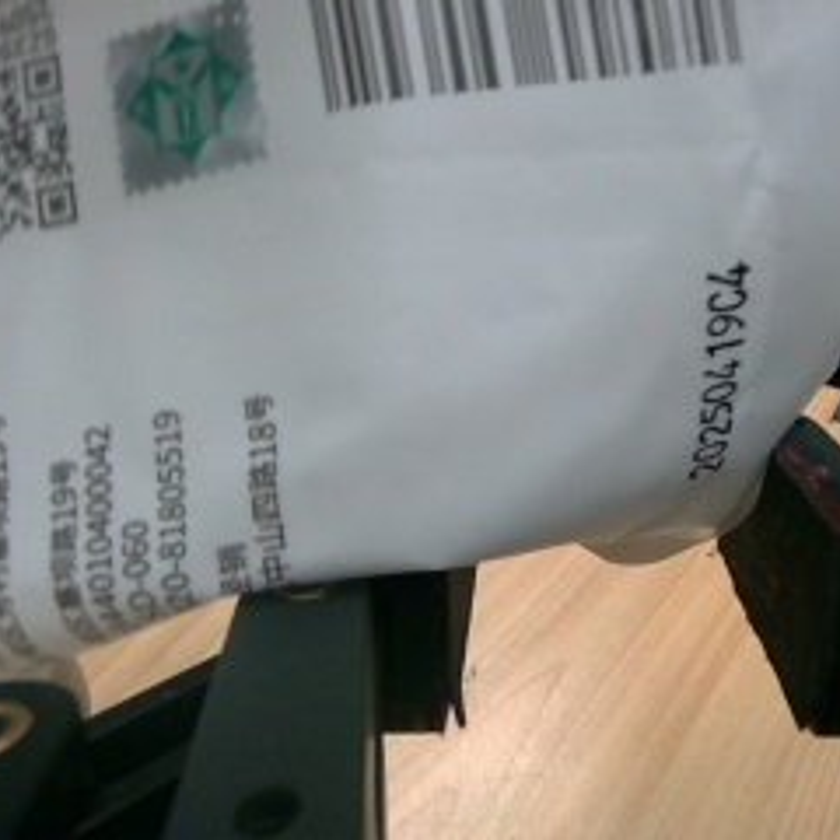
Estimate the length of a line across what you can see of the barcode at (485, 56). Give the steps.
True size ≈ 3.3 cm
Edges: (320, 56), (740, 56)
Size in pixels = 740 − 320 = 420 px
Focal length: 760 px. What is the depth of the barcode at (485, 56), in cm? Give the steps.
Distance = focal length × true size / size in pixels = 760 × 3.3 / 420 = 6.0 cm
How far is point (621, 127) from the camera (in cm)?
6.0
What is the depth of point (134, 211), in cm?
6.5
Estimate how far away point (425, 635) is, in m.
0.07
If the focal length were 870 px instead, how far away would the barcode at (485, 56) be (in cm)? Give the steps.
Distance = focal length × true size / size in pixels = 870 × 3.3 / 420 = 6.8 cm
